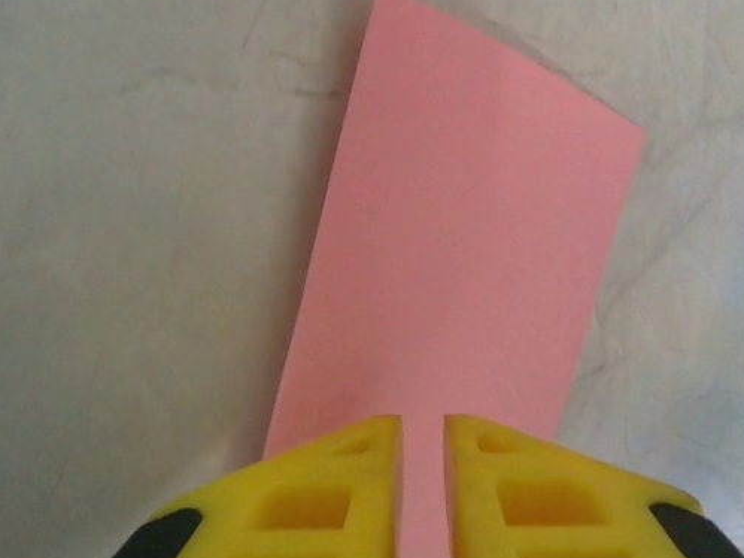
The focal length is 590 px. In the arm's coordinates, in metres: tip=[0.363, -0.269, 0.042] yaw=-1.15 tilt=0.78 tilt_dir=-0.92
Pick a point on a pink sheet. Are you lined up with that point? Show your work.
Pink sheet: at (480, 176)
Spot straight below the gripper: (345, 394)
Gap right in the image ≈ 0.033 m
Gap up in the image ≈ 0.035 m
Image right, in the arm's axes = (cos(yaw), sin(yaw)) = (cos(-1.15), sin(-1.15)) = (0.408, -0.913)
Image up, in the arm's axes = (-sin(yaw), cos(yaw)) = (0.913, 0.408)
Move = gap right × image right + gap up × image up = 0.033 × (0.408, -0.913) + 0.035 × (0.913, 0.408) = (0.045, -0.016) m
New position = tip + move = (0.363, -0.269) + (0.045, -0.016) = (0.408, -0.285) m
Distance to move = √(0.045² + (-0.016)²) = 0.048 m
Lined up (within 0.02 m)? 0.048 ≥ 0.02, so no
